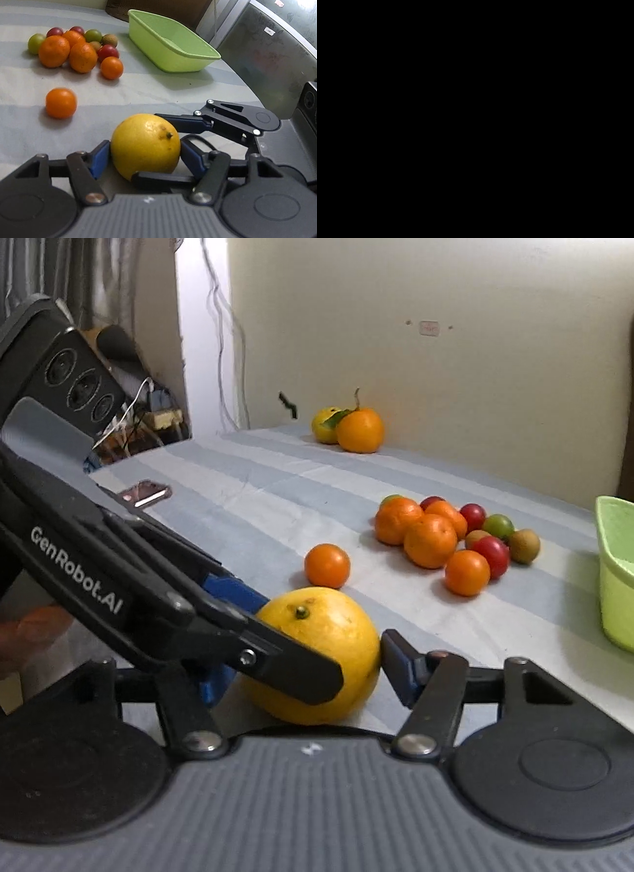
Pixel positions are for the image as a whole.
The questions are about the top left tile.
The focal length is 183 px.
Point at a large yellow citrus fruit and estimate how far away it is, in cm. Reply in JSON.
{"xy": [145, 146], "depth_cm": 12.2}
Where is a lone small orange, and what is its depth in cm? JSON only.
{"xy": [60, 103], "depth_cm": 15.2}
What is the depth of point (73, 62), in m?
0.20
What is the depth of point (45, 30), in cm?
25.5
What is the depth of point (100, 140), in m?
0.17
